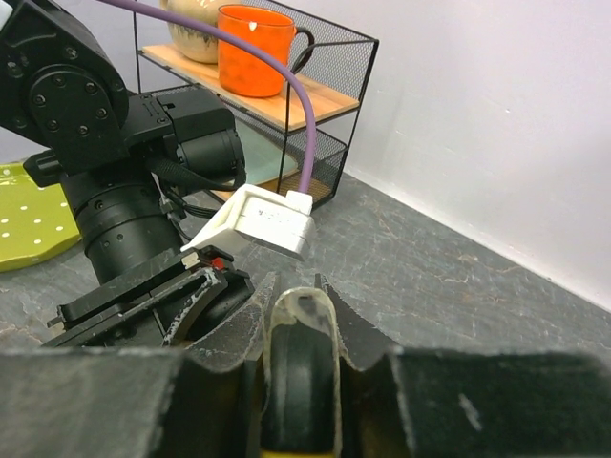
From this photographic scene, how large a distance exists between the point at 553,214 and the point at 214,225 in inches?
21.60

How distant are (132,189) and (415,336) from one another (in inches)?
13.86

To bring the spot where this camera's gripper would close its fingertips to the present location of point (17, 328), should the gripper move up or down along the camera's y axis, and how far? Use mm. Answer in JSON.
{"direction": "down", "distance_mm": 74}

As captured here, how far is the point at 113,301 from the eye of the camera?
0.20m

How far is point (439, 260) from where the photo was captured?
1.823ft

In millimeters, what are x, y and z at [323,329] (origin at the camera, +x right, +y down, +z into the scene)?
(5, 25, 93)

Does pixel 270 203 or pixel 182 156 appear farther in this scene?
pixel 182 156

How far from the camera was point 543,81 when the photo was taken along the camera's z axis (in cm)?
49.3

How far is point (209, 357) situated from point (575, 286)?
67.5 centimetres

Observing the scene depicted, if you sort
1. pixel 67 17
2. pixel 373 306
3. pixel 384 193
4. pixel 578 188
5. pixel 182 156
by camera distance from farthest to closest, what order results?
pixel 384 193 > pixel 578 188 > pixel 373 306 > pixel 182 156 > pixel 67 17

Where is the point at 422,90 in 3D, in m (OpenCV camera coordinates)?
(0.187, -0.220, 0.586)

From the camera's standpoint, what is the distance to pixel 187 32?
0.48 metres

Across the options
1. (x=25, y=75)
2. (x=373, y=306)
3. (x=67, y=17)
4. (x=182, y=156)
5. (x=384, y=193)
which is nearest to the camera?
(x=25, y=75)

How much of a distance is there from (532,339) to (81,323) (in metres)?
0.51

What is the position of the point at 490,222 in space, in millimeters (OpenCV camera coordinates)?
(309, -12, 616)

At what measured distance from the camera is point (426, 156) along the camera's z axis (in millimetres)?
629

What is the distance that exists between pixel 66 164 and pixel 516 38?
546mm

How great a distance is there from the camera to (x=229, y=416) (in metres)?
0.06

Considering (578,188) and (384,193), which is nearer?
(578,188)

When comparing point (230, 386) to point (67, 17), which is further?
point (67, 17)

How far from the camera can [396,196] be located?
2.208ft

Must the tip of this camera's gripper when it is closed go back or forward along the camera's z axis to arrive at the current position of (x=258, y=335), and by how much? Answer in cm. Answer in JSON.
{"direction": "back", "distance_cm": 5.4}

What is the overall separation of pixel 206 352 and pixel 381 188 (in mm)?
634

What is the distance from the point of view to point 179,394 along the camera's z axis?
0.04 meters

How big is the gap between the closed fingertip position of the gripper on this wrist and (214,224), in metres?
0.08

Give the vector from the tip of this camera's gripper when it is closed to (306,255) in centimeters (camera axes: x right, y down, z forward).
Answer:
(0.4, -0.5, 7.9)

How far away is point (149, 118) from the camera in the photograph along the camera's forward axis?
240 millimetres
